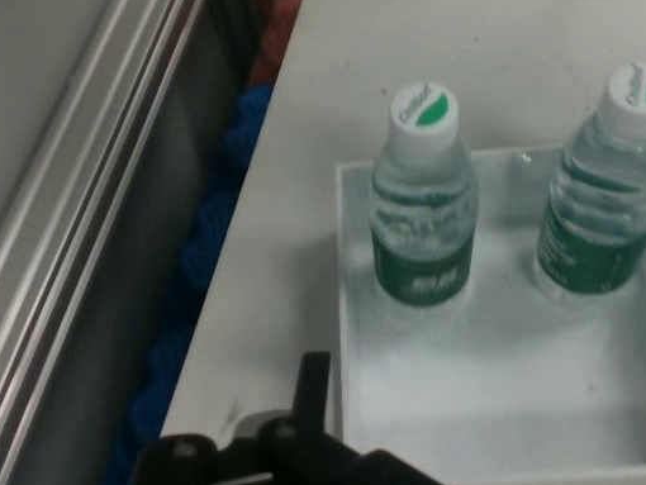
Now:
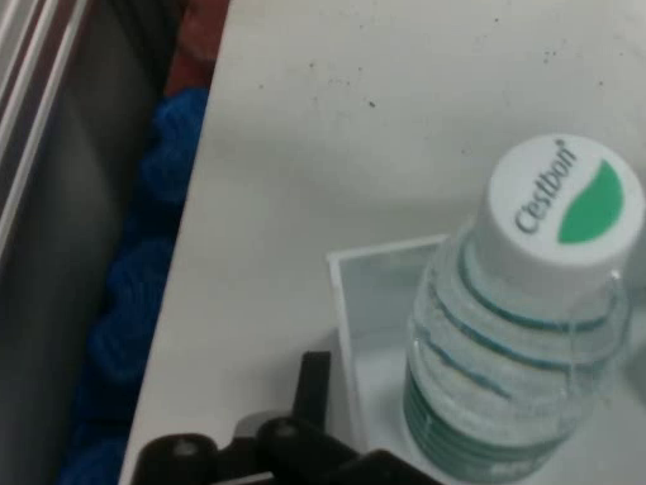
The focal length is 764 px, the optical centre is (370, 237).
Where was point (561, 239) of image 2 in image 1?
[417, 124]
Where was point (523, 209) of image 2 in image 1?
[403, 111]
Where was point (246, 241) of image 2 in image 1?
[291, 172]
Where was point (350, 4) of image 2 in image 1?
[377, 24]
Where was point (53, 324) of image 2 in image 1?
[154, 243]
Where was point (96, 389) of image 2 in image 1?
[180, 294]
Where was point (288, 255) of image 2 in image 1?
[317, 182]
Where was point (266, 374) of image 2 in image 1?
[296, 251]
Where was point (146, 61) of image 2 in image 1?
[234, 61]
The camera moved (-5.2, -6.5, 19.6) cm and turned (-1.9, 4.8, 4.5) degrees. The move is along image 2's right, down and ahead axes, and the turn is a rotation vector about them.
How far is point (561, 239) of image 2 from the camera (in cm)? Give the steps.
Match in image 1: (417, 124)
Lens distortion: small
With the camera's turn undone = (417, 124) rotated by (1.9, -4.8, -4.5) degrees = (343, 97)
Disparity in x = 343 - 561 = -218 px
Pixels from centre = 343 - 370 = -27 px
Depth = (focal length * move right - pixels from centre * move ahead) / disparity = (764 * (-5.2) - (-27) * 19.6) / (-218) = (-3972.8 - (-529.2)) / (-218) = -3443.6 / (-218) = 15.8 cm
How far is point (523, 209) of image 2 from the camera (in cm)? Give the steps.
Match in image 1: (403, 111)
Lens distortion: small
With the camera's turn undone = (403, 111) rotated by (1.9, -4.8, -4.5) degrees = (328, 85)
Disparity in x = 328 - 523 = -195 px
Pixels from centre = 328 - 370 = -42 px
Depth = (focal length * move right - pixels from centre * move ahead) / disparity = (764 * (-5.2) - (-42) * 19.6) / (-195) = (-3972.8 - (-823.2)) / (-195) = -3149.6 / (-195) = 16.2 cm
